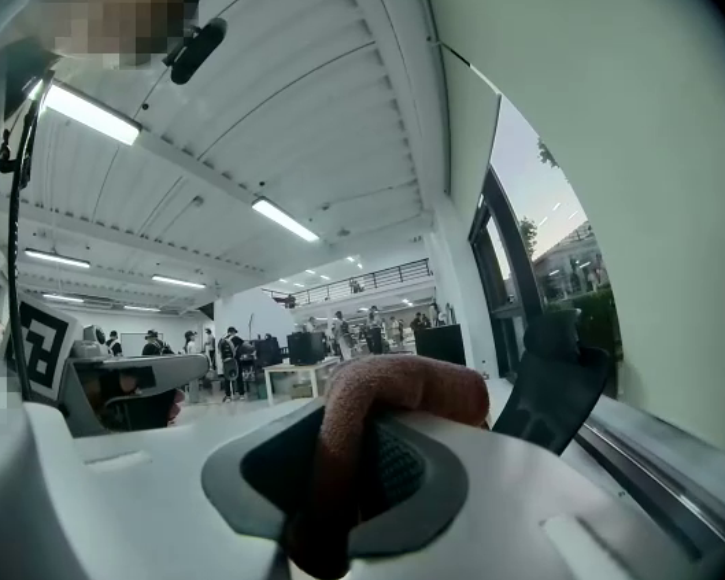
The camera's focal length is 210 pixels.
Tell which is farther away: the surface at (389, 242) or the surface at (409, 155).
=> I think the surface at (389, 242).
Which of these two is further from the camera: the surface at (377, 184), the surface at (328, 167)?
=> The farther one is the surface at (377, 184).
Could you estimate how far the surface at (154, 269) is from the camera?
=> Approximately 10.6ft.
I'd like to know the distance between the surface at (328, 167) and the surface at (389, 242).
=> They're about 6.3ft apart.
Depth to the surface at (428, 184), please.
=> 7.4ft, roughly.
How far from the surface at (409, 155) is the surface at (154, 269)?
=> approx 17.3ft
